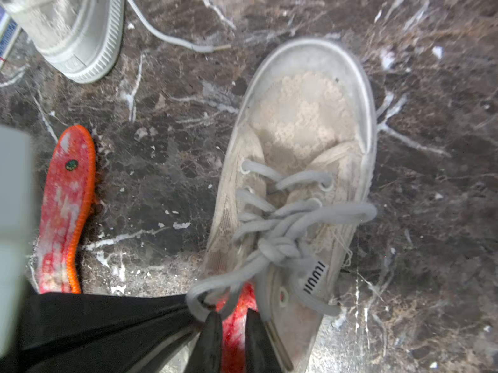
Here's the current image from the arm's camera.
Input: tcp to the red insole at column 239, row 304 along the approach axis, how far
Output: 1.0 cm.
Input: How far apart are the fingertips and the loose orange insole at column 67, row 204?
A) 22.4 cm B) 106.1 cm C) 37.6 cm D) 63.2 cm
Output: A
Input: Compute the lateral displacement of the red insole at column 239, row 304 from the center of the fingertips.
Output: 0.4 cm to the right.
